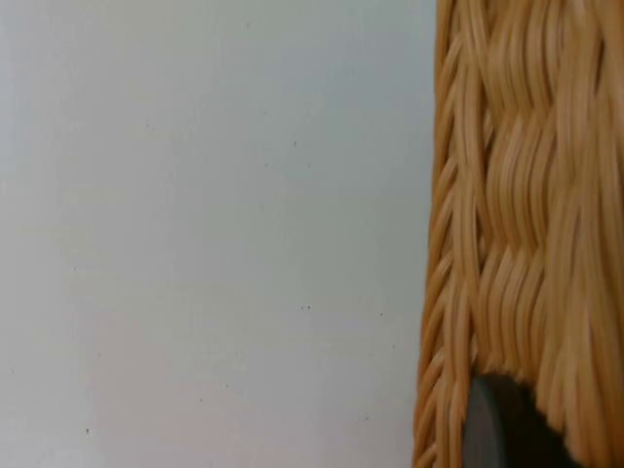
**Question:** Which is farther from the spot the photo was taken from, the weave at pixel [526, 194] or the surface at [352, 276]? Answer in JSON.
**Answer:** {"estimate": "surface at [352, 276]"}

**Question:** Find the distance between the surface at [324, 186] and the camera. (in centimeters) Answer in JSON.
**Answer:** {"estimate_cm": 23.6}

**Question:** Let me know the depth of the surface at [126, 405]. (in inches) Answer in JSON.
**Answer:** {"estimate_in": 7.9}

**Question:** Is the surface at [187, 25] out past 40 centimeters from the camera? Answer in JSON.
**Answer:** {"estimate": false}

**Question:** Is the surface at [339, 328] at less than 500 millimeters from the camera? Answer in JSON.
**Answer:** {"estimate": true}

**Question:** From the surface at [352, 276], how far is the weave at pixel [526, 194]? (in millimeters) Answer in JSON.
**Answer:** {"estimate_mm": 131}

